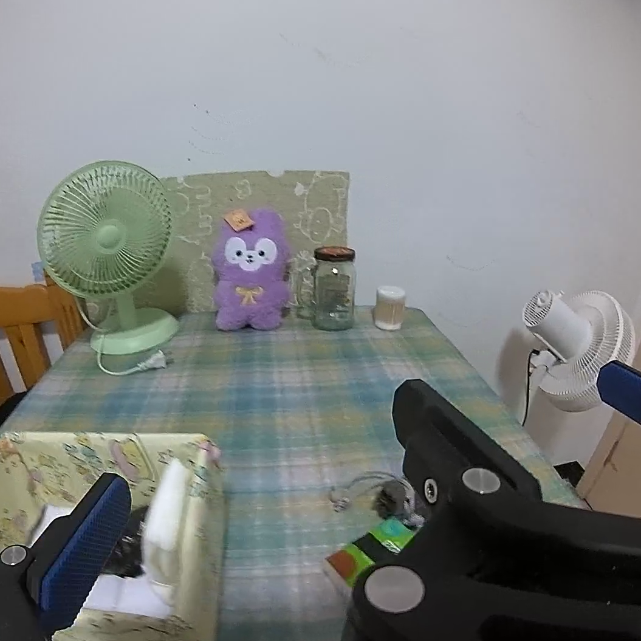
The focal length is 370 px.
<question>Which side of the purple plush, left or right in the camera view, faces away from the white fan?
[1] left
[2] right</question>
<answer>[1]</answer>
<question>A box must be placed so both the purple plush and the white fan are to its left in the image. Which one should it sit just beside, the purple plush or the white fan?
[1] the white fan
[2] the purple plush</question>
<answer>[1]</answer>
